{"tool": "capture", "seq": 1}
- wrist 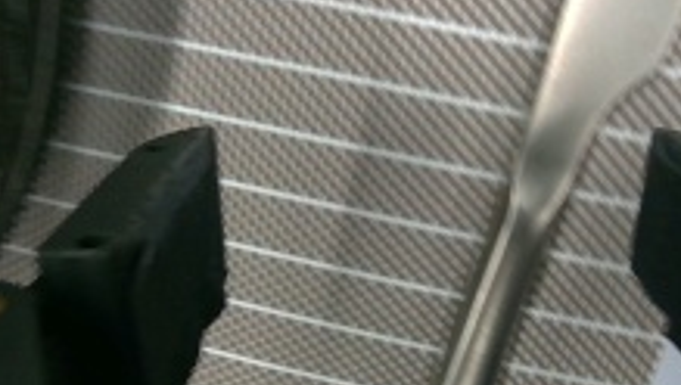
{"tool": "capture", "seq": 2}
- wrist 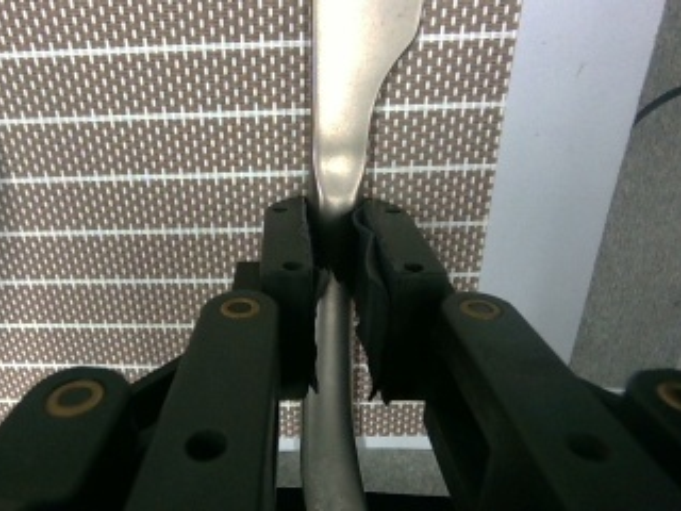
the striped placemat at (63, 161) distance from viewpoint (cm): 9.8
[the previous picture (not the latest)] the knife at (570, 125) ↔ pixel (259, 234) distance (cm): 6.5
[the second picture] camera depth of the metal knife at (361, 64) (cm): 8.8
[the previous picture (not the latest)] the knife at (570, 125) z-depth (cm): 12.2
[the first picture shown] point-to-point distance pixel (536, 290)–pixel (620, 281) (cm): 1.6
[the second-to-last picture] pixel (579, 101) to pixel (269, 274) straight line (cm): 7.0
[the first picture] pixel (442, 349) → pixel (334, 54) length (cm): 6.4
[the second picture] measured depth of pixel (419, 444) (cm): 14.3
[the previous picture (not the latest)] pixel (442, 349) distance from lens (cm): 13.9
